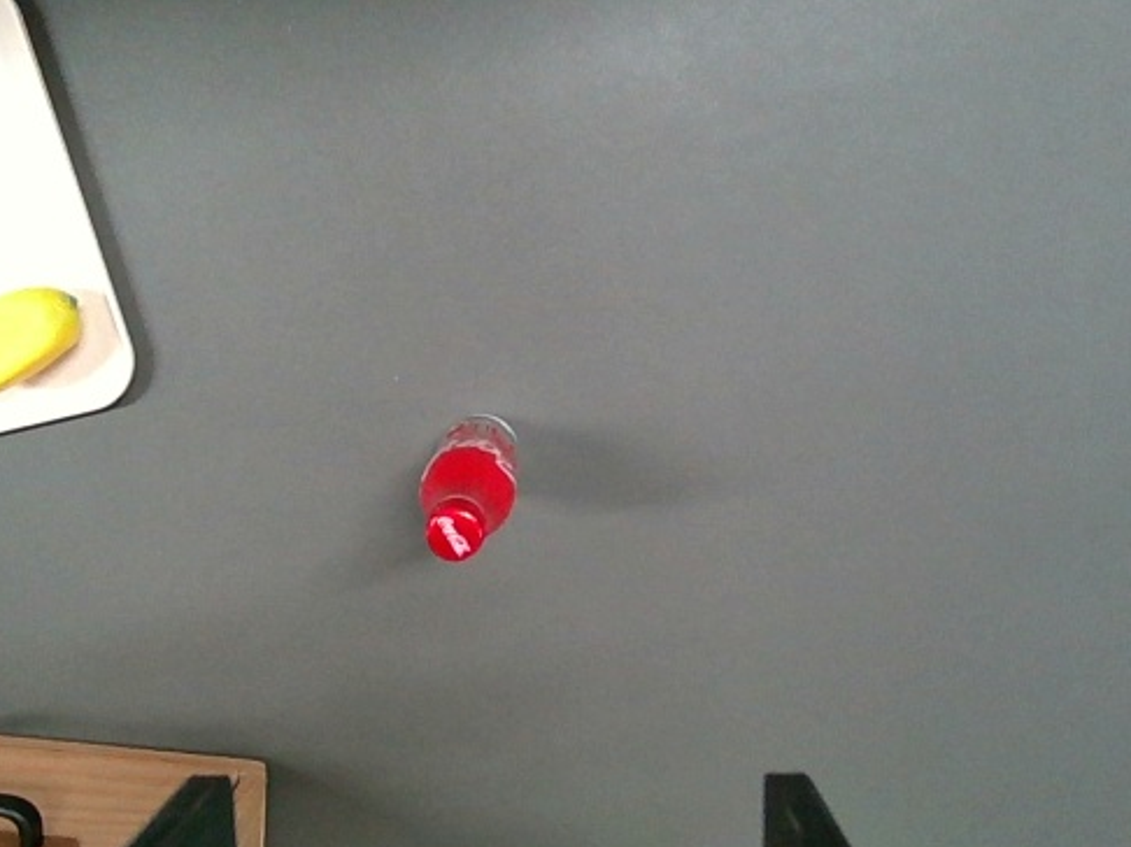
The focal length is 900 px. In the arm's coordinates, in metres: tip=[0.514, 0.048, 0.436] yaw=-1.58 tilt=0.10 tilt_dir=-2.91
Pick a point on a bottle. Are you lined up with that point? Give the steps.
Bottle: pixel (471, 471)
Spot straight below the gripper: (516, 410)
Gap right in the picture ≈ -0.023 m
Gap up in the picture ≈ -0.013 m
Picture right, in the arm's axes = (cos(yaw), sin(yaw)) = (cos(-1.58), sin(-1.58)) = (-0.009, -1.000)
Picture up, in the arm's axes = (-sin(yaw), cos(yaw)) = (1.000, -0.009)
Move = gap right · picture right + gap up · picture up = -0.023 · (-0.009, -1.000) + (-0.013) · (1.000, -0.009) = (-0.013, 0.023) m
Target = tip + move = (0.514, 0.048) + (-0.013, 0.023) = (0.501, 0.071) m
Length of the move = √((-0.013)² + 0.023²) = 0.026 m
Lined up (within 0.02 m)? 0.026 ≥ 0.02, so no
